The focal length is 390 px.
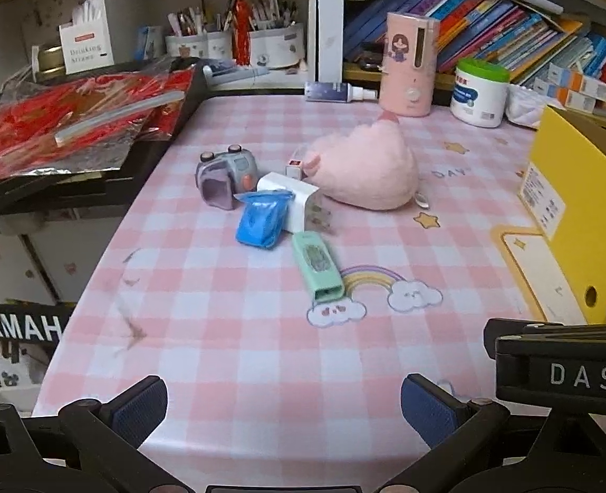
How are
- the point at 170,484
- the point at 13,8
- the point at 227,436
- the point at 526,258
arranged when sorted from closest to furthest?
the point at 170,484 → the point at 227,436 → the point at 526,258 → the point at 13,8

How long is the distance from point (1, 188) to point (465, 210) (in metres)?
0.532

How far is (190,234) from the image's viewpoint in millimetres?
346

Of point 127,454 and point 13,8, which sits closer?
point 127,454

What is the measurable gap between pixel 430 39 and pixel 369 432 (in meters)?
0.540

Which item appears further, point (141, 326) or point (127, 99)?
point (127, 99)

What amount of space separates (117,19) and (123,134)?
44.9cm

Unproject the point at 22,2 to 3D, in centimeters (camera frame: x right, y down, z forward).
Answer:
(-73.4, -68.8, 70.6)

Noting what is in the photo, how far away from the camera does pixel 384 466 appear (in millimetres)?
198

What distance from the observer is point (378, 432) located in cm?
20.8

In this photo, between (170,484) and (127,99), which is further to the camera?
(127,99)

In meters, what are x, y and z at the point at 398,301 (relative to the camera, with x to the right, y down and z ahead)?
(0.072, 0.040, 0.289)

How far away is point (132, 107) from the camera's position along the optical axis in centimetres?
44.0

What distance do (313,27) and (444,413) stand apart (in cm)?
69.8

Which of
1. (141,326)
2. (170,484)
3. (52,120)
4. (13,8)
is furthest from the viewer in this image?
(13,8)

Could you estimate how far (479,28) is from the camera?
633 millimetres

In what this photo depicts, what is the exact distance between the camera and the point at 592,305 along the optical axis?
26.8 cm

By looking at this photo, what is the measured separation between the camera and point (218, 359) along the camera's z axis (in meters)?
0.245

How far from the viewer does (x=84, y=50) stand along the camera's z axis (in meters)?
0.659

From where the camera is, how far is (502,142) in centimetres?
54.8

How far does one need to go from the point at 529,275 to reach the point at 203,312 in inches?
11.06

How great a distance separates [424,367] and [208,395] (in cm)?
14.0

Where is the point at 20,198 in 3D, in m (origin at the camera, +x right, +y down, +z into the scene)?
(-0.365, -0.072, 0.415)
